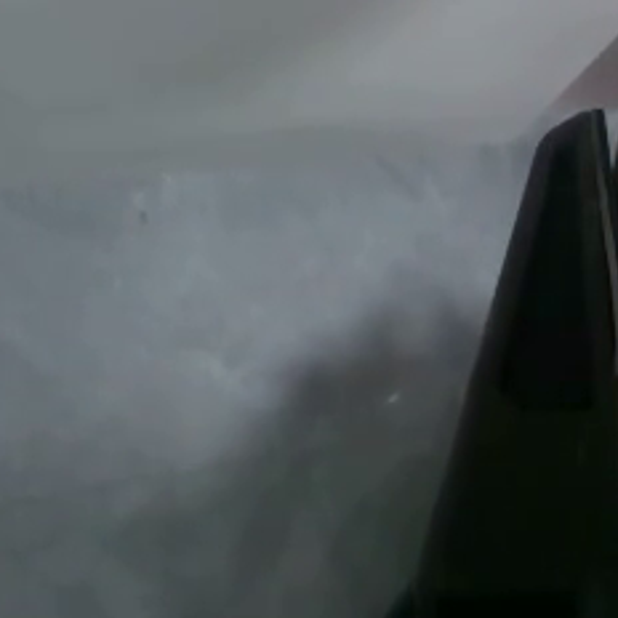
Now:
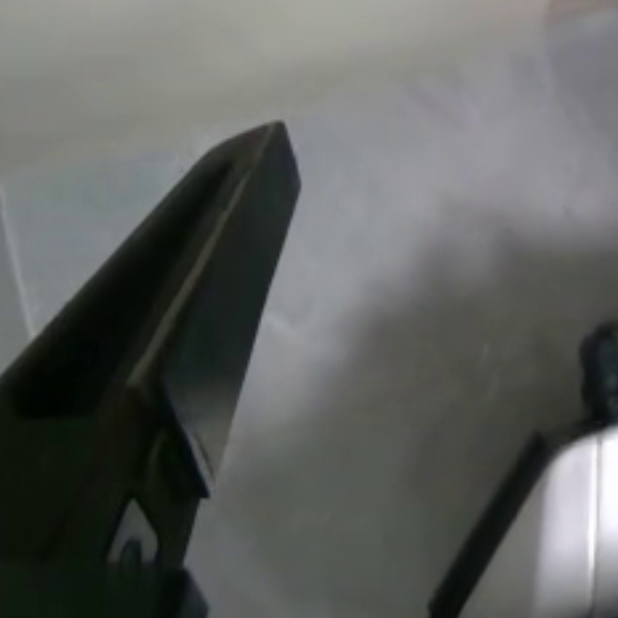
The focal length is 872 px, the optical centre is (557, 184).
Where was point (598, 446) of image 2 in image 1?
hidden
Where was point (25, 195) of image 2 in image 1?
out of view
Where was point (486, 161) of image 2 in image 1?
[438, 235]
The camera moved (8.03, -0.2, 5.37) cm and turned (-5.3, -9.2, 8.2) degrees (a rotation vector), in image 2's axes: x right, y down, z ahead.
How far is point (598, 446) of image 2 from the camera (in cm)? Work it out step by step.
In image 1: hidden, so can't triangulate
Estimated depth ~ 48.8 cm
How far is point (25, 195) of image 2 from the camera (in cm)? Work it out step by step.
In image 1: out of view, so can't triangulate
Estimated depth ~ 66.5 cm
